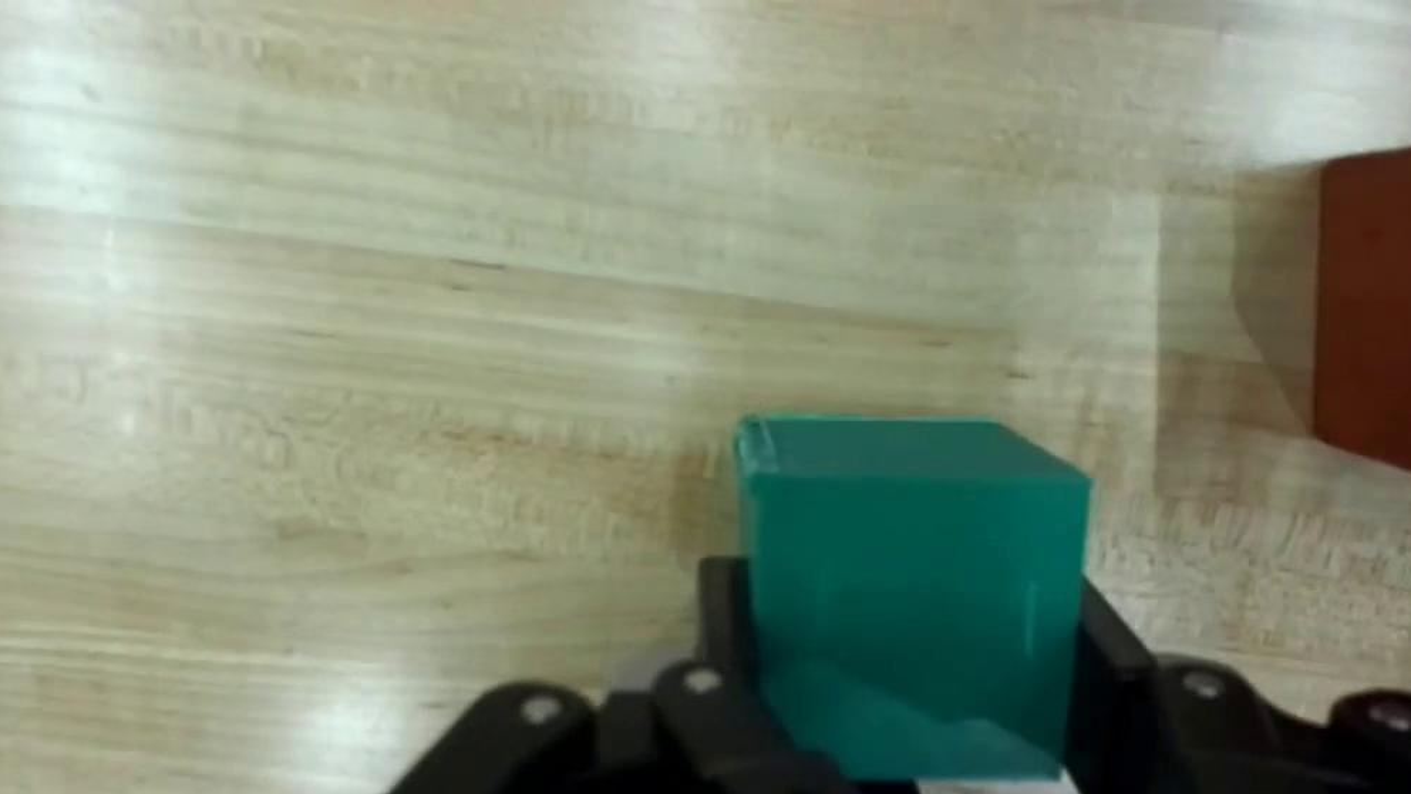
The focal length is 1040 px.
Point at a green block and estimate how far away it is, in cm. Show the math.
Pixel: (918, 596)
Opposite edges: (750, 596), (1079, 604)
Size in pixels = √((1079 - 750)² + (604 - 596)²) = 329 px
Physical size ≈ 4.5 cm
Distance from the camera = focal length · physical size / size in pixels = 1040 · 4.5 / 329 = 14.2 cm
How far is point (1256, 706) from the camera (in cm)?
12.0
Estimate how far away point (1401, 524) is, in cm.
19.3
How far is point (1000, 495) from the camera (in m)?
0.139
